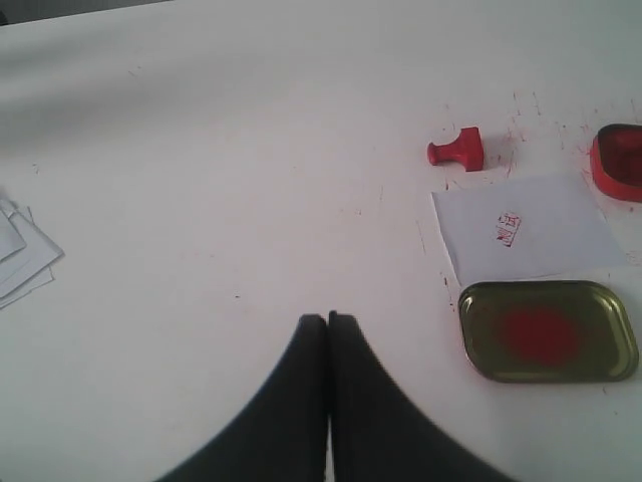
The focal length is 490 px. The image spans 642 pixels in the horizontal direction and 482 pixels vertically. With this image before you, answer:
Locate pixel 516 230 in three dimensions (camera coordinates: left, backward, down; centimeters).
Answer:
(-18.3, -46.4, 1.1)

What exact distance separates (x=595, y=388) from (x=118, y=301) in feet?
1.304

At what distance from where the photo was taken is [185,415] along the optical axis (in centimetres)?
38.3

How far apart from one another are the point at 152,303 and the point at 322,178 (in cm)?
20.5

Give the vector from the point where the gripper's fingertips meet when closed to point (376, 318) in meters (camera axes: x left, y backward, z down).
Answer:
(-0.047, -0.301, 0.054)

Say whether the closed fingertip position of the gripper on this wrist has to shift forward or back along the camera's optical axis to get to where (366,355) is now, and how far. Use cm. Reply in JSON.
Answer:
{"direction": "back", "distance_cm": 2.5}

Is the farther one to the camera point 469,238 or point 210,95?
point 210,95

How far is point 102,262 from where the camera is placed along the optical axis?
469 millimetres

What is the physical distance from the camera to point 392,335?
16.19 inches

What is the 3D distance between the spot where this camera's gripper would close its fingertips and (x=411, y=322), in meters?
0.312

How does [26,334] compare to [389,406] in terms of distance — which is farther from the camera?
[26,334]

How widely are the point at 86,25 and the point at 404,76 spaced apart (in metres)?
0.454

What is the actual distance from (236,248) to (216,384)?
12.7cm

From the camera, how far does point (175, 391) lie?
39.5 centimetres

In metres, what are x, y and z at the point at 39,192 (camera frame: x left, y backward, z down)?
(0.294, -0.524, -0.028)

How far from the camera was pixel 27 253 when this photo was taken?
47.9 centimetres

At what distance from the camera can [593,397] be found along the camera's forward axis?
374 mm

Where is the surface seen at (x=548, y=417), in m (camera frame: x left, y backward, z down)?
(-0.168, -0.368, 0.146)

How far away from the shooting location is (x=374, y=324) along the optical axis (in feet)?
1.369

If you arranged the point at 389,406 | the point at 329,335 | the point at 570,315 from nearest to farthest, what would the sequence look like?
the point at 389,406 < the point at 329,335 < the point at 570,315

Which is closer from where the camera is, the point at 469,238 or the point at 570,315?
the point at 570,315

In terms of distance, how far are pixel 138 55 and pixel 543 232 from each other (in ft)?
1.756

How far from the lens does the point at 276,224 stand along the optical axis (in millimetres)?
483

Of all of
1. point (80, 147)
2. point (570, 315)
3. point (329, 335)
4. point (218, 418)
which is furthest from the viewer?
point (80, 147)

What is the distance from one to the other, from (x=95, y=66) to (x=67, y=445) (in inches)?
18.35

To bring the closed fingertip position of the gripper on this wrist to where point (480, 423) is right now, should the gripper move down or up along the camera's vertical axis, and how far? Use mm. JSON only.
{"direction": "down", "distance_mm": 119}

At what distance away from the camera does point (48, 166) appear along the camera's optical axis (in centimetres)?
54.6
